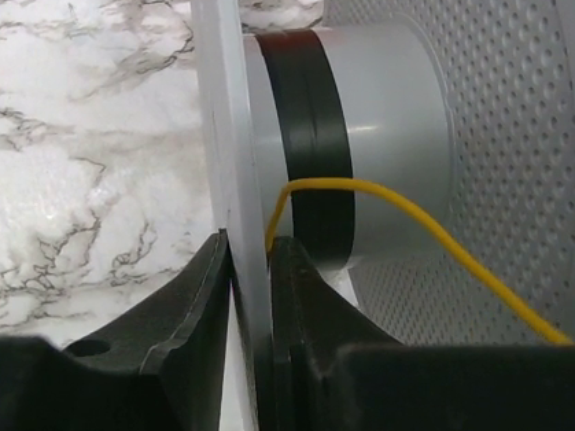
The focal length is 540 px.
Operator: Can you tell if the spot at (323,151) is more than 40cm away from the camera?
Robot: No
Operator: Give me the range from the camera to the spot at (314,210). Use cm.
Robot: Approx. 14.7cm
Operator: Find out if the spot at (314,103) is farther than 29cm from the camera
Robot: No
